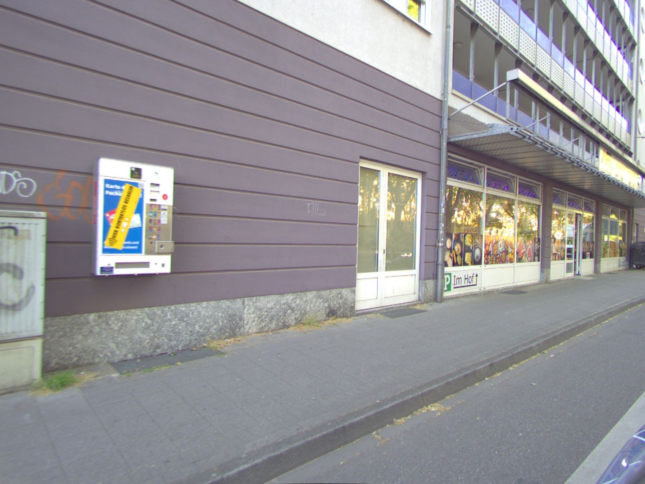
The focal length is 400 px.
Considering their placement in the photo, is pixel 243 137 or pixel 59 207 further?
pixel 243 137

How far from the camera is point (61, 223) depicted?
11.9 ft

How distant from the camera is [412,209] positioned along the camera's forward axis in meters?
7.63

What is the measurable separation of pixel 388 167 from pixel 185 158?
12.3 ft

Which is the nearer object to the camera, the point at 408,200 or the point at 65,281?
the point at 65,281

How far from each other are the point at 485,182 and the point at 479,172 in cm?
186

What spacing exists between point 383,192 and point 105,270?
15.1 ft

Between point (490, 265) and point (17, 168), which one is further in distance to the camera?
point (490, 265)

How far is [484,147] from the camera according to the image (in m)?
8.81

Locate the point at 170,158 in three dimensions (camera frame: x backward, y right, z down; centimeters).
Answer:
(-426, -162, -86)

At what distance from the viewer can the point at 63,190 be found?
362 cm

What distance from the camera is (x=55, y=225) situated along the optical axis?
3.58 metres

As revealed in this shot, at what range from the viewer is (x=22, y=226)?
3147mm

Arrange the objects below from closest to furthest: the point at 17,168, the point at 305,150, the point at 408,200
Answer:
the point at 17,168 → the point at 305,150 → the point at 408,200

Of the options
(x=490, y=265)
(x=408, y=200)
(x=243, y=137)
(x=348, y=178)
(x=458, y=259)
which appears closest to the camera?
(x=243, y=137)

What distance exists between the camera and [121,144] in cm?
395

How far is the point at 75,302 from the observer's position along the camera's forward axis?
3.71m

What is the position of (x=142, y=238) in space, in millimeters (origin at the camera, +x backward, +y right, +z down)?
(-3833, -1719, -33)

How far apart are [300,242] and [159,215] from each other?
6.79 feet

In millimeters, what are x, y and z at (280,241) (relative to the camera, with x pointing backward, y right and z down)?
(-5317, -548, -4)

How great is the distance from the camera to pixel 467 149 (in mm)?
8685

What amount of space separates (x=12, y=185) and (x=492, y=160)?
9191 millimetres

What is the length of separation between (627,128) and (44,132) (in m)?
24.5
